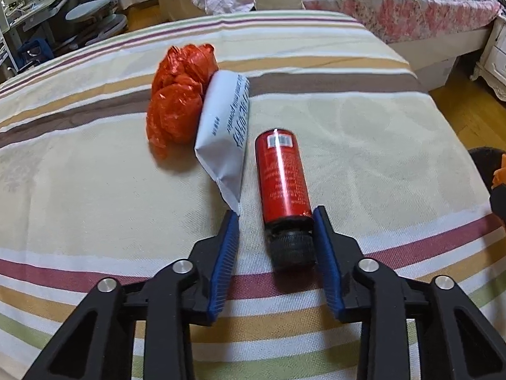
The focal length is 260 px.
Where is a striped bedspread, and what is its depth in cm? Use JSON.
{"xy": [54, 196], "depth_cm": 12.8}
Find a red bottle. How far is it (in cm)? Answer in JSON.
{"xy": [286, 207], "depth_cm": 11.0}
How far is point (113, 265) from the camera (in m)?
0.106
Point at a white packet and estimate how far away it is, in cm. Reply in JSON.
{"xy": [223, 126], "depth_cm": 12.7}
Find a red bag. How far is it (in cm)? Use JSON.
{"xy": [183, 76], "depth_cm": 14.3}
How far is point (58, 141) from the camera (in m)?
0.160
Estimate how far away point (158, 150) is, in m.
0.145
